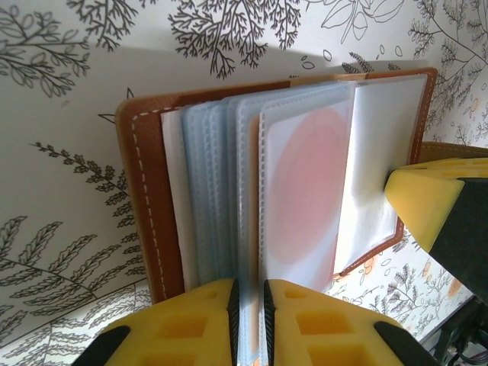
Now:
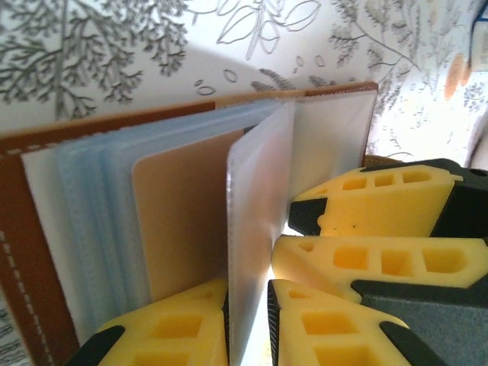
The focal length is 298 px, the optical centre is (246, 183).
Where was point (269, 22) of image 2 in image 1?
[361, 13]
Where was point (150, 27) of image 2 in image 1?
[277, 10]
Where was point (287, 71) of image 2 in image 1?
[371, 56]
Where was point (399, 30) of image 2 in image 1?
[474, 28]
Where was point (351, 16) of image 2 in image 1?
[429, 12]
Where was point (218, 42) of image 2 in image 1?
[321, 26]
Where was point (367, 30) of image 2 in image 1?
[443, 27]
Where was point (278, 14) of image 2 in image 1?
[369, 7]
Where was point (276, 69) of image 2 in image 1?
[362, 54]
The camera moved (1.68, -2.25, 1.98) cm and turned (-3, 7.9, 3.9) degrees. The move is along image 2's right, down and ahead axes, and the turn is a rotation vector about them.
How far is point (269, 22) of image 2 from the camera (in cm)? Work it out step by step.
Match in image 1: (361, 13)
Lens distortion: small
Corrected for the turn = (361, 13) rotated by (3, -7.9, -3.9) degrees = (307, -7)
Parallax in x = 307 - 269 = 38 px
Pixels from centre = 307 - 246 = 61 px
Depth = (focal length * move right - pixels from centre * move ahead) / parallax = (298 * 1.68 - 61 * 1.98) / 38 = (500.64 - 120.78) / 38 = 379.86 / 38 = 10.0 cm
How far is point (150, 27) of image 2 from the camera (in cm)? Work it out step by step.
Match in image 1: (277, 10)
Lens distortion: small
Corrected for the turn = (277, 10) rotated by (3, -7.9, -3.9) degrees = (223, -11)
Parallax in x = 223 - 150 = 73 px
Pixels from centre = 223 - 246 = -23 px
Depth = (focal length * move right - pixels from centre * move ahead) / parallax = (298 * 1.68 - (-23) * 1.98) / 73 = (500.64 - (-45.54)) / 73 = 546.18 / 73 = 7.5 cm
